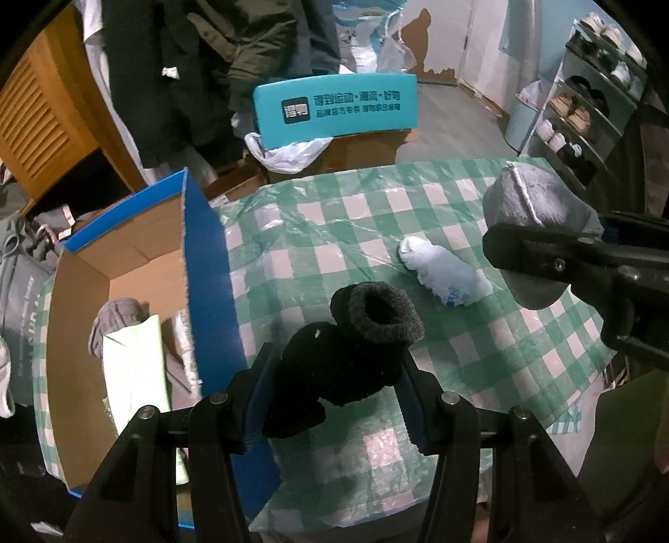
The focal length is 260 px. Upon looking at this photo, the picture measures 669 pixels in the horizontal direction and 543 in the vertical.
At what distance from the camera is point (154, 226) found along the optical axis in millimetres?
249

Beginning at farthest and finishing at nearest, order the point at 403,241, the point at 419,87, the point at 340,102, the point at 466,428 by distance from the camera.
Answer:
the point at 419,87, the point at 340,102, the point at 403,241, the point at 466,428

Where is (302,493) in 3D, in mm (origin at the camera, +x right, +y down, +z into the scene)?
(-28, 197, 176)

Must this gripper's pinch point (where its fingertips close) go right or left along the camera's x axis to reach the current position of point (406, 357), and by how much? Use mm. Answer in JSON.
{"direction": "right", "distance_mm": 30}

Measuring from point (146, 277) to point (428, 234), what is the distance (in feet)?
1.267

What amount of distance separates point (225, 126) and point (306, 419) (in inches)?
23.93

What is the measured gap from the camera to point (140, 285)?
0.284m

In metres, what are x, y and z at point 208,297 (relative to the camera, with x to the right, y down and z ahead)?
(-0.101, 0.013, 0.190)

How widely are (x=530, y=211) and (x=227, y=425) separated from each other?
5.02 inches

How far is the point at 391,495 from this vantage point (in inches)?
6.74

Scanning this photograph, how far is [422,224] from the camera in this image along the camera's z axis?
314mm

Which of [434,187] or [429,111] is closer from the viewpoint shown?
[434,187]

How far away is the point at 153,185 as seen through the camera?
20.4 cm

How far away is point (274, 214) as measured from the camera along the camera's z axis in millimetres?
295

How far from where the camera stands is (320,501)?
0.560 feet

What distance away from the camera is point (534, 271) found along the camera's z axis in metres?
0.075

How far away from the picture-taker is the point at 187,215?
0.185 meters

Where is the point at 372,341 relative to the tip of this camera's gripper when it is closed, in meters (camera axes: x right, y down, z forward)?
(0.014, -0.014, -0.047)

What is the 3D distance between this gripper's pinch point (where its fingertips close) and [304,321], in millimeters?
119

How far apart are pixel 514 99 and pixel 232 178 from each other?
1654mm

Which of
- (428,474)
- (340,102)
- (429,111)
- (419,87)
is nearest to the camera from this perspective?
(428,474)

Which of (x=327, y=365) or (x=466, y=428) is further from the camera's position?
(x=327, y=365)

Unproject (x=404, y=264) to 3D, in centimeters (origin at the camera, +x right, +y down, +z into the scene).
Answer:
(8.3, -2.0, 29.1)

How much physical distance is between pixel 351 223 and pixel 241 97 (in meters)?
0.333

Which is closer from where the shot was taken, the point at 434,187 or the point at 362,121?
the point at 434,187

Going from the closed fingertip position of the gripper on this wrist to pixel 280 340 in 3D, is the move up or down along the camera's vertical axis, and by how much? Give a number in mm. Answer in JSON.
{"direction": "down", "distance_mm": 21}

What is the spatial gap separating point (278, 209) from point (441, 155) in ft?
3.017
